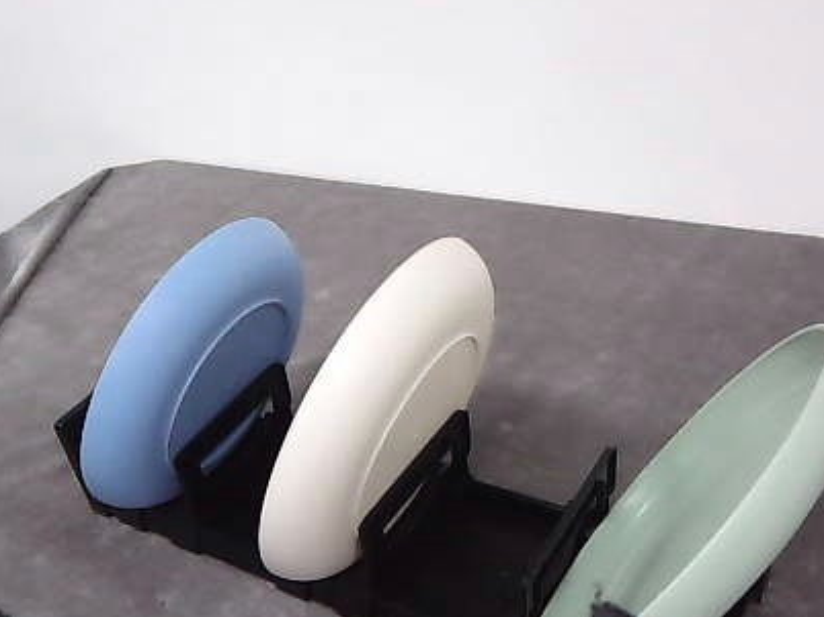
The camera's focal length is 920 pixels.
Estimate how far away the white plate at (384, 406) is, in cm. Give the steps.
Physical size ≈ 19.3 cm
Opposite edges: (273, 575), (479, 256)
Size in the image = sqrt((479 - 273)^2 + (575 - 256)^2) = 380 px
Depth = focal length * physical size / size in the image = 920 * 19.3 / 380 = 46.7 cm
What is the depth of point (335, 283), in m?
0.83
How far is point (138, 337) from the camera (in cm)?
48.8
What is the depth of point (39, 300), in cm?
92.0
